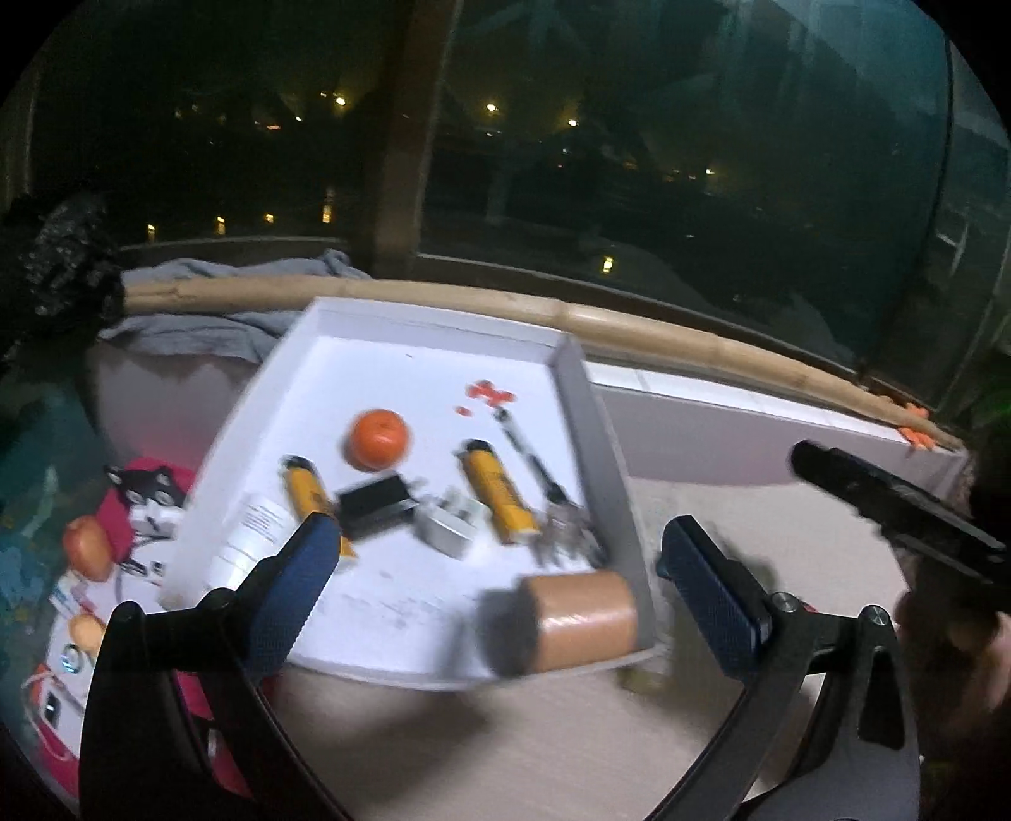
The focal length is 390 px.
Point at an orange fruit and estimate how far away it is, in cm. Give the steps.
Position in the image: (378, 439)
Edges: (368, 472), (387, 410)
Span in pixels = sqrt((387 - 368)^2 + (472 - 410)^2) = 65 px
True span ≈ 4.1 cm
Depth = focal length * true span / span in pixels = 390 * 4.1 / 65 = 24.6 cm
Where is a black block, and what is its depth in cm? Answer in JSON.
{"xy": [373, 503], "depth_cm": 20.8}
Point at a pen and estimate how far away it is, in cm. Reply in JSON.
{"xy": [528, 452], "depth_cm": 29.3}
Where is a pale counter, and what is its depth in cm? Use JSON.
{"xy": [759, 537], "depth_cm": 26.4}
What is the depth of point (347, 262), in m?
0.42
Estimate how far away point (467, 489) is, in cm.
25.5
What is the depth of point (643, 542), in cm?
20.2
